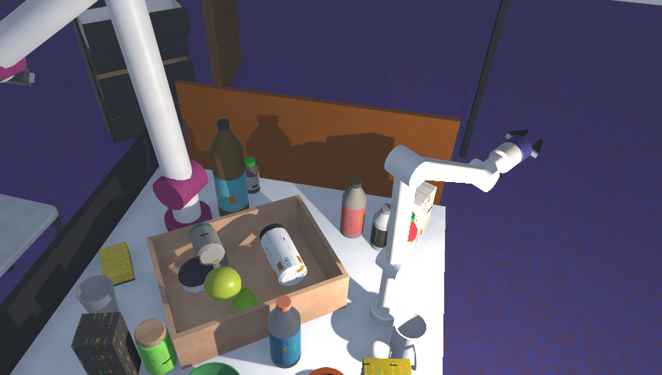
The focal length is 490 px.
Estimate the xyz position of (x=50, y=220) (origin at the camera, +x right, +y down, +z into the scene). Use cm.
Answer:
(-100.9, 11.9, 176.1)

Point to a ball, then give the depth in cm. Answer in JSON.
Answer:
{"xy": [379, 348], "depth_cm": 106.4}

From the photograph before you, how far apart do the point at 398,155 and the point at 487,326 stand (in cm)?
143.5

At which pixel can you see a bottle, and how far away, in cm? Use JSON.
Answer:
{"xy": [229, 170], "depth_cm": 127.6}

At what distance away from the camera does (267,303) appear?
105.8cm

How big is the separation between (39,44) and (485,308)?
72.85 inches

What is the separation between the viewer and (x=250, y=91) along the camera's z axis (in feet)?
5.29

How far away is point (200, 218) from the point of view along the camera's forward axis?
1.36 m

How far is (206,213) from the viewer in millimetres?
1371

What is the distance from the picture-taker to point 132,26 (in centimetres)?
98.8

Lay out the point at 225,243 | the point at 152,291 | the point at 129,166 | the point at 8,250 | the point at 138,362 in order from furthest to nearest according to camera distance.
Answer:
the point at 8,250
the point at 129,166
the point at 225,243
the point at 152,291
the point at 138,362

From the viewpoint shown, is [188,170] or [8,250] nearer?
[188,170]

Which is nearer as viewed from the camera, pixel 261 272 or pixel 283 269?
pixel 283 269

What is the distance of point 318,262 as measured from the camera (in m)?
1.28

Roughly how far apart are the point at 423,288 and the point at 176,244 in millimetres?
633

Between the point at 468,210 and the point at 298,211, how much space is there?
57.08 inches

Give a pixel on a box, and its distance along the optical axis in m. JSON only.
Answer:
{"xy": [105, 345], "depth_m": 0.903}

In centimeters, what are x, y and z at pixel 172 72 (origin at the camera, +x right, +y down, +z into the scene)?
(-85.8, -62.2, 264.5)

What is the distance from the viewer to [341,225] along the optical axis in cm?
136.3

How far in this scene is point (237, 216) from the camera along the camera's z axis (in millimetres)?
1257
